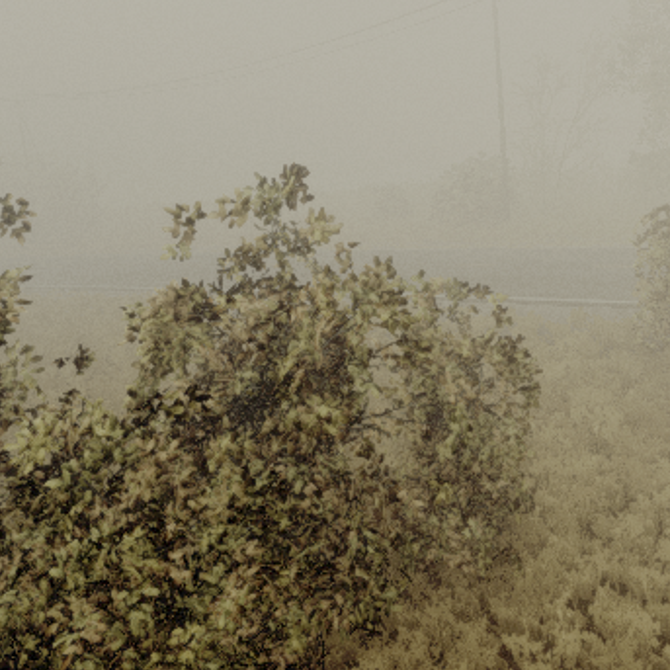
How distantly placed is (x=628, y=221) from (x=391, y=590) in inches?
1021

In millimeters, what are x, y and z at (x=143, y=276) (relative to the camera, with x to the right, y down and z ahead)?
(-9572, -3099, 30969)

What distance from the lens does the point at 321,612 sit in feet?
21.2

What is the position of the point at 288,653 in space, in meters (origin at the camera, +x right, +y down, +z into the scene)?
(-0.42, 2.74, 5.95)

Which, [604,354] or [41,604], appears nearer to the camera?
[41,604]

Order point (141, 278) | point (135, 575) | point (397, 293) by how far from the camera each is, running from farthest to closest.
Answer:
point (141, 278)
point (397, 293)
point (135, 575)

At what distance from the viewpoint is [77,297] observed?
27627 millimetres

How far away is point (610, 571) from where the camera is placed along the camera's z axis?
8734 millimetres

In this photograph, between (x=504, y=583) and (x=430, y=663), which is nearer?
(x=430, y=663)

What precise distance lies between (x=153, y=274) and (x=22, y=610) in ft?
89.2

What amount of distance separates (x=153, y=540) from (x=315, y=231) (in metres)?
3.20

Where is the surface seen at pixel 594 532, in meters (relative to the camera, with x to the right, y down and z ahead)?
(3.83, 2.82, 9.78)

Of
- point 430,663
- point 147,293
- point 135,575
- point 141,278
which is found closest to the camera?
point 135,575

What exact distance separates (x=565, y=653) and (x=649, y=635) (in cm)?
111

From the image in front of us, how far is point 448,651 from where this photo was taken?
27.0 feet

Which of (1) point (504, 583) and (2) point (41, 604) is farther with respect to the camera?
(1) point (504, 583)

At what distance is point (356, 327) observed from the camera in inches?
241

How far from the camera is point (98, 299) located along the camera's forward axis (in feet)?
87.3

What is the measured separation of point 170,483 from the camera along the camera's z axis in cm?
597

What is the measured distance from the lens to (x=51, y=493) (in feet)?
13.7

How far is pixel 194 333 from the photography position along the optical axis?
6.51 metres
